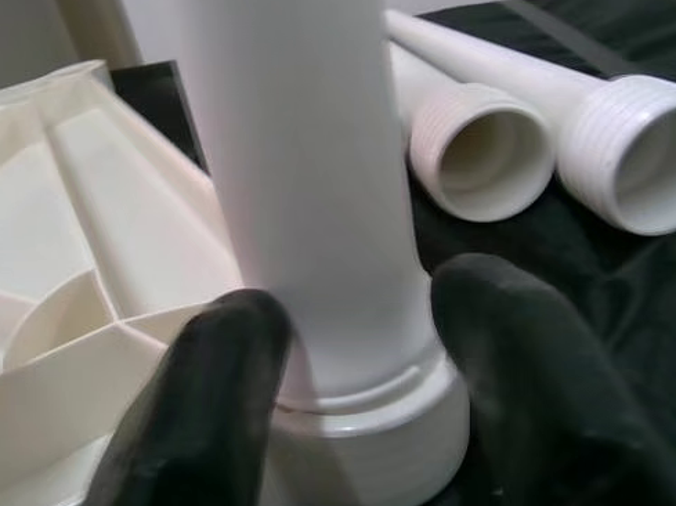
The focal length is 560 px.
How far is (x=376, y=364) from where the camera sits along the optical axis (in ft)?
0.362

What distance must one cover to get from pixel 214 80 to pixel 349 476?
8.2 cm

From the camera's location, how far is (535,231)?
0.709 ft

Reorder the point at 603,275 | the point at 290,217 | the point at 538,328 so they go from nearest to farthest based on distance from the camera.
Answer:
the point at 538,328 → the point at 290,217 → the point at 603,275

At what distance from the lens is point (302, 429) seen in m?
0.112

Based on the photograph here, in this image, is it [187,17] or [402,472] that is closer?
[187,17]

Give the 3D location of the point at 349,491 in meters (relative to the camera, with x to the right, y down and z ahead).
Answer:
(0.002, 0.050, 0.119)

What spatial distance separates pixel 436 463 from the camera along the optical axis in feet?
0.390

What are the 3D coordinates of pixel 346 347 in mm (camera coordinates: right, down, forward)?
(2, 18, 107)

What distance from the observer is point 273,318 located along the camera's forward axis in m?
0.092

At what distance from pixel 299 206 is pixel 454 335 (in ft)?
0.108

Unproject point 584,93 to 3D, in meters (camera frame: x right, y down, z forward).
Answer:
(0.094, -0.061, 0.217)

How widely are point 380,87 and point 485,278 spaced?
0.034m

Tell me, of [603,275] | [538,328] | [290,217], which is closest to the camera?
[538,328]

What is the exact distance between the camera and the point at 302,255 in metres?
0.098

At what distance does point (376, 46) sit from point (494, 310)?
0.044 m

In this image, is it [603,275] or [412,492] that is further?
[603,275]

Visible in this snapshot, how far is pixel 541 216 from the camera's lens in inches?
8.83

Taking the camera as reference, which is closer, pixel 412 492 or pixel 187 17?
pixel 187 17

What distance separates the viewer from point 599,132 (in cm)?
19.7

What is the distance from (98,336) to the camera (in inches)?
4.64

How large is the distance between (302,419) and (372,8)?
0.077 meters

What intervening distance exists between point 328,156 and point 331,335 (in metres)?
0.034
